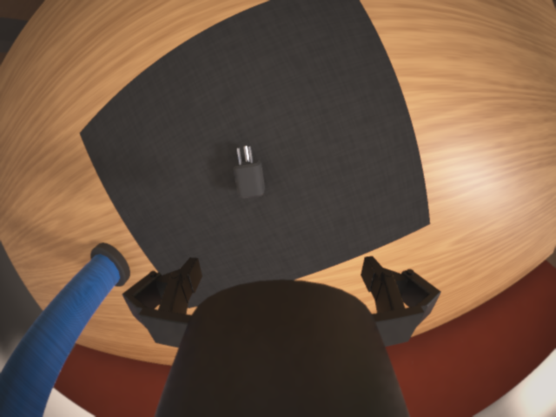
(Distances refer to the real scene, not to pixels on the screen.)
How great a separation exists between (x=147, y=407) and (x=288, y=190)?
2.356 feet

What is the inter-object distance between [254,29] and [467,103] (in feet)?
1.000

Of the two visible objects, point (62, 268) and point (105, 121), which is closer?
point (105, 121)

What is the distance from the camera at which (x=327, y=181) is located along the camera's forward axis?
0.265m

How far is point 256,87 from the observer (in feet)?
0.736

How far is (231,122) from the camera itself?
24.0 cm

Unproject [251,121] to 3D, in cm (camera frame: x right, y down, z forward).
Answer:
(-3.0, -10.0, 24.0)

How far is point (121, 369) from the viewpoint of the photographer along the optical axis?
19.68 inches

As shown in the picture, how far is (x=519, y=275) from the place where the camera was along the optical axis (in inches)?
13.62

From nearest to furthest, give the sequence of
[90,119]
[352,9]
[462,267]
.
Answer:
[352,9], [90,119], [462,267]

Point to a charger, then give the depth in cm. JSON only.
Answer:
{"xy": [248, 175], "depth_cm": 23.3}

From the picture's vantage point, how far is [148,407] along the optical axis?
1.225ft

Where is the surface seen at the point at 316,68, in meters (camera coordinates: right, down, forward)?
(0.044, -0.158, 0.214)

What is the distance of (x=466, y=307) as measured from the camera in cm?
37.4

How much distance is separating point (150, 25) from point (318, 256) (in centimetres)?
39.9

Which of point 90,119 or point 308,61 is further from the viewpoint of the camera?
point 90,119

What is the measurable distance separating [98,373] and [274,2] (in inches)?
44.34

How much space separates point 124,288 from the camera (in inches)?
14.06
